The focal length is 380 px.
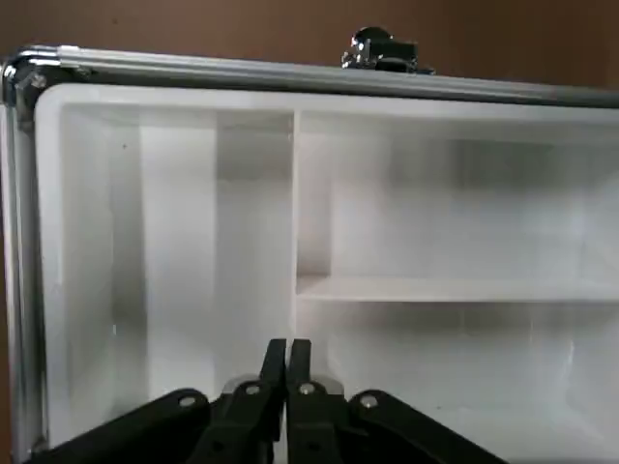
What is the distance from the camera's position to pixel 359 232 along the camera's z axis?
0.540ft

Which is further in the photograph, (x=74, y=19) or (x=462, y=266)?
(x=74, y=19)

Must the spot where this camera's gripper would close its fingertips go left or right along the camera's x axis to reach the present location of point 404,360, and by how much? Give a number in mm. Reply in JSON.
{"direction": "right", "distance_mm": 52}

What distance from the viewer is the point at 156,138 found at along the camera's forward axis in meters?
0.15

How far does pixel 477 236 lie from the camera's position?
16.9cm

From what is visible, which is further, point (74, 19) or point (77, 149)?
point (74, 19)

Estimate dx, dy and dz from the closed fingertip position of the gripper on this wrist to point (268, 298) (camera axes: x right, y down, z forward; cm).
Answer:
(-1.0, -2.4, 0.5)

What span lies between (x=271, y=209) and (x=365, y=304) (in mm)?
59

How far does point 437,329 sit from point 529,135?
0.09 metres

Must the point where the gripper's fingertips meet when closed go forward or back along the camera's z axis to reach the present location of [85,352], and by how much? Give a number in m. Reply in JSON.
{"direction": "back", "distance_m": 0.018}

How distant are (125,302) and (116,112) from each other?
76 mm

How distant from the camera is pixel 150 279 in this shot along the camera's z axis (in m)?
0.16

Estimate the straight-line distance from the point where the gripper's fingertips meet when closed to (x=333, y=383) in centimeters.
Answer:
2.7

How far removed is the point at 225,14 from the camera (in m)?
0.23

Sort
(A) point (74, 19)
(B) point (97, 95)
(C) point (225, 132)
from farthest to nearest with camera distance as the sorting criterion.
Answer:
(A) point (74, 19), (C) point (225, 132), (B) point (97, 95)

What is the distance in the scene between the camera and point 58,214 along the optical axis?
0.398ft

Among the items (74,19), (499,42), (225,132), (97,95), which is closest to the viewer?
(97,95)

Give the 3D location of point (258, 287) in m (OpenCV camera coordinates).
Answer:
(-0.022, 0.021, 0.161)

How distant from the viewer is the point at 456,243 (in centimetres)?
16.9

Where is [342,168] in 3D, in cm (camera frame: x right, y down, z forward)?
(1.3, -2.9, 16.0)

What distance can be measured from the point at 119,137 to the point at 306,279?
0.10m

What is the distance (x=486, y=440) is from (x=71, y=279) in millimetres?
183

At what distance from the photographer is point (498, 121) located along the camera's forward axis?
13.4 cm

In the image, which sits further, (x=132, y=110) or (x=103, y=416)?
(x=103, y=416)

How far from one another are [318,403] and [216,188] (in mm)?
94

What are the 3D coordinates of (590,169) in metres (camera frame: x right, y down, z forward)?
(0.125, -0.030, 0.167)

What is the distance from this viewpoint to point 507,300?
164 millimetres
